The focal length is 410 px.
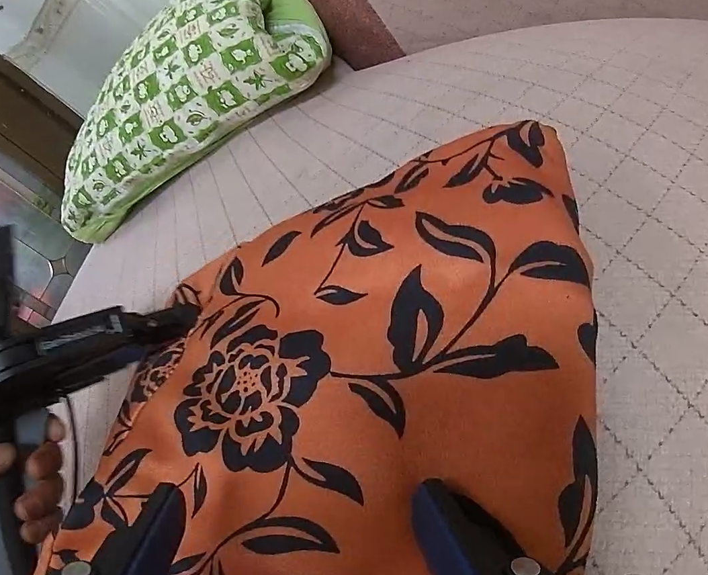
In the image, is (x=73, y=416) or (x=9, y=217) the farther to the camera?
(x=9, y=217)

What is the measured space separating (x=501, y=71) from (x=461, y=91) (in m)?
0.046

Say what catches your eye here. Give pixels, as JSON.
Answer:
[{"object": "cloth", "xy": [356, 414]}]

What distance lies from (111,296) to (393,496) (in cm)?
46.4

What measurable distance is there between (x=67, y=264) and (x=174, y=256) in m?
0.877

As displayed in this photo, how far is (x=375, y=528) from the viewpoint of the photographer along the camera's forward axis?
0.329 ft

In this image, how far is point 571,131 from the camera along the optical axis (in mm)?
224

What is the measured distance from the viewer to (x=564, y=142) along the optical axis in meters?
0.221

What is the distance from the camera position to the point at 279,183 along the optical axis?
14.25 inches

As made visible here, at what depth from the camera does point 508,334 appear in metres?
0.122

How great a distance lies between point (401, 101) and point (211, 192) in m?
0.235

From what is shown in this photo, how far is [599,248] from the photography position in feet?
0.551

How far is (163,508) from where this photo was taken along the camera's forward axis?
86 mm

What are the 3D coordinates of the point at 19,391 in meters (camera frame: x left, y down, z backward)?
(0.150, 0.040, -0.137)

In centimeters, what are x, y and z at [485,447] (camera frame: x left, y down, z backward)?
(-3.8, 4.3, -10.5)

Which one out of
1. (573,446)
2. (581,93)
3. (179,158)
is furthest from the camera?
(179,158)

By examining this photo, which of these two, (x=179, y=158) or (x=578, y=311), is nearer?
(x=578, y=311)

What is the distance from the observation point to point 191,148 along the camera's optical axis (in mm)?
520
